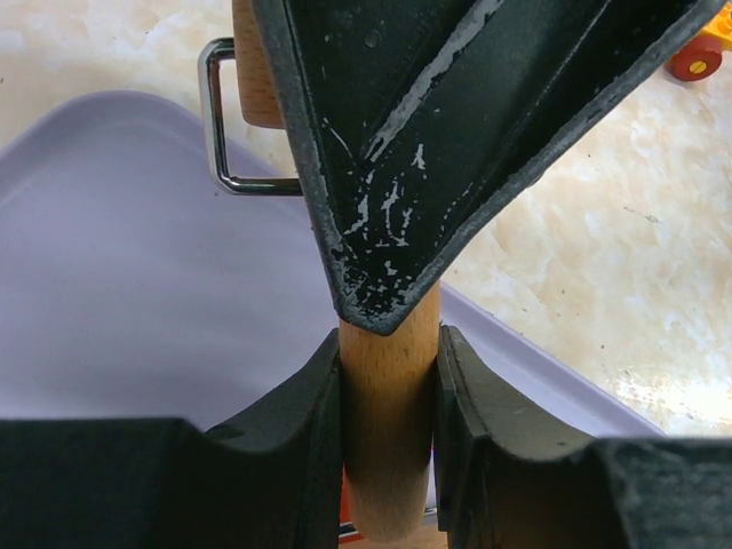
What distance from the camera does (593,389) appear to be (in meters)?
0.216

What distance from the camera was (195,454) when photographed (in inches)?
1.44

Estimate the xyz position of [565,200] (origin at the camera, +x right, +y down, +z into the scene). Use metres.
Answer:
(0.106, -0.039, 0.255)

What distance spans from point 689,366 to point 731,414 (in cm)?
3.2

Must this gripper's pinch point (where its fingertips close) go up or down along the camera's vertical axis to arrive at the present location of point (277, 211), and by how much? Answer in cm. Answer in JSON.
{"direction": "up", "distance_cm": 4.6}

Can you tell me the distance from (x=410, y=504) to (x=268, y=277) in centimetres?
10.9

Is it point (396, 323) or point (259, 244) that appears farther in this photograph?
point (259, 244)

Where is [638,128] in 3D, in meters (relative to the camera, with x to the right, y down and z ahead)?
(0.165, -0.088, 0.288)

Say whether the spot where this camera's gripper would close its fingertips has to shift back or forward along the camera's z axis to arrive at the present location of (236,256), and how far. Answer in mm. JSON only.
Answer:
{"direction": "forward", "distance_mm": 53}

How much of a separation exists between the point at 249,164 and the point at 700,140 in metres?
0.278

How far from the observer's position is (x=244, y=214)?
0.686ft

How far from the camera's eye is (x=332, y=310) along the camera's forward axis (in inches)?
8.01

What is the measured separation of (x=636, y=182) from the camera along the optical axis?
273 mm

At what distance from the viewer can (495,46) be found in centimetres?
7.0

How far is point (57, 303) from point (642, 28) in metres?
0.193

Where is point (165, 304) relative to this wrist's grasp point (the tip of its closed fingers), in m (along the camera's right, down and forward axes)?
(-0.084, -0.008, 0.041)

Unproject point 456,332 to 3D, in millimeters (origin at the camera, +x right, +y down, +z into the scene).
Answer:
(27, 17, 143)

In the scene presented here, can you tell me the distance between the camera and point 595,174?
26.7 centimetres

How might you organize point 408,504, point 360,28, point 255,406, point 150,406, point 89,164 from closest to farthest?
point 360,28 → point 255,406 → point 408,504 → point 150,406 → point 89,164

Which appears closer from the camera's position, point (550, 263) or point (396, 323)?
point (396, 323)

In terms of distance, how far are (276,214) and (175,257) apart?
0.143 feet

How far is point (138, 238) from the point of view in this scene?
7.71 inches

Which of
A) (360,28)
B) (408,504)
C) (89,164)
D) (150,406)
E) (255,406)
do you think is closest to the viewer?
(360,28)

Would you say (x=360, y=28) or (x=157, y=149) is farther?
(x=157, y=149)

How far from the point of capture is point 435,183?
0.267 ft

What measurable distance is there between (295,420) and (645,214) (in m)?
0.255

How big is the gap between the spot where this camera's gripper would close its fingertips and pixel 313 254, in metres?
0.074
